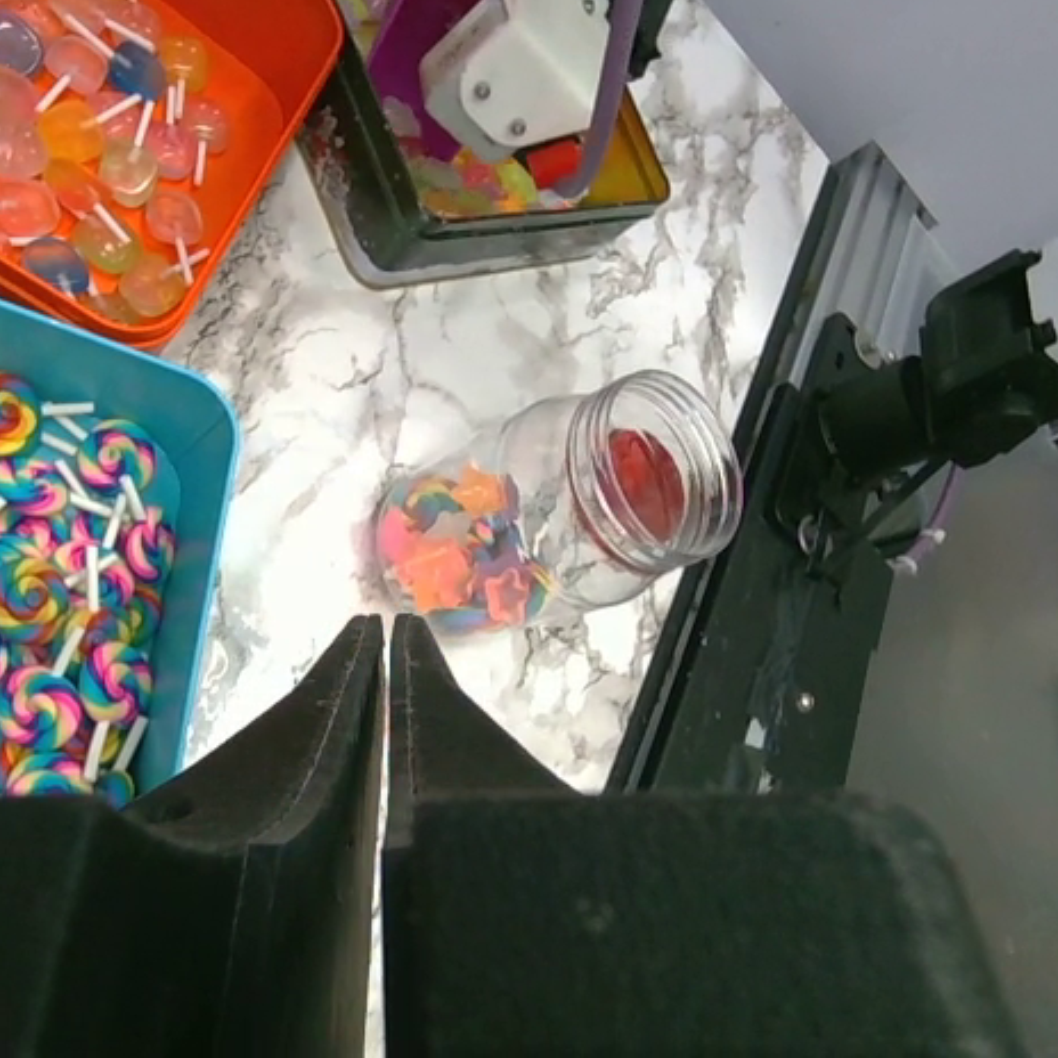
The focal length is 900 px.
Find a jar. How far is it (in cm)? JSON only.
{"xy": [607, 489], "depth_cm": 25.9}
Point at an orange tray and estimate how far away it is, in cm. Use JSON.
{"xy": [267, 21], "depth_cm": 36.1}
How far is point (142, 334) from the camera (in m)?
0.264
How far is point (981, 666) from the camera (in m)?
0.600
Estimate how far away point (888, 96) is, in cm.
68.4
